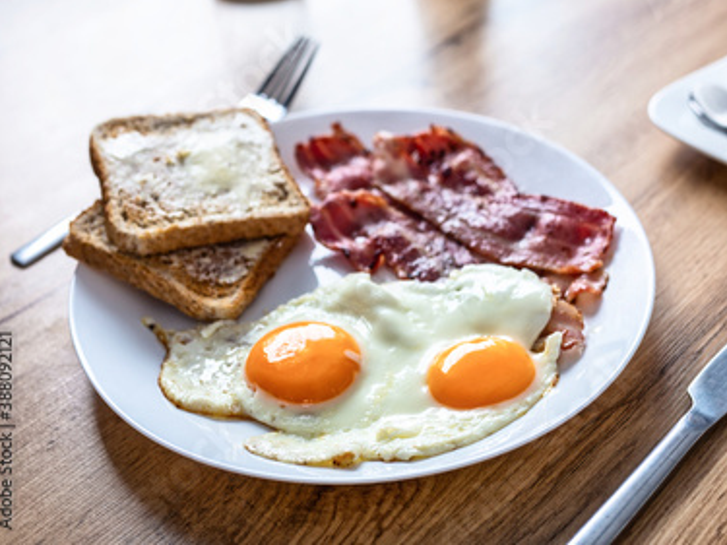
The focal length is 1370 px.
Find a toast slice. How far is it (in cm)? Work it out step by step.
Position in the image: (185, 268)
Edge pixels: (64, 249), (266, 280)
Span in the image = √((266 − 64)² + (280 − 249)²) = 204 px
Physical span ≈ 8.9 cm
Distance from the camera = focal length × physical span / span in the image = 1370 × 8.9 / 204 = 59.8 cm
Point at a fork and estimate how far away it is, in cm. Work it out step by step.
Position in the image: (254, 101)
Edge pixels: (14, 260), (316, 47)
Span in the image = √((316 − 14)² + (260 − 47)²) = 370 px
Physical span ≈ 19.7 cm
Distance from the camera = focal length × physical span / span in the image = 1370 × 19.7 / 370 = 72.9 cm
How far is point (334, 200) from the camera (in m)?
0.638
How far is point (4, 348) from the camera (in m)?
0.586
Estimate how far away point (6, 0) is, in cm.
81.8
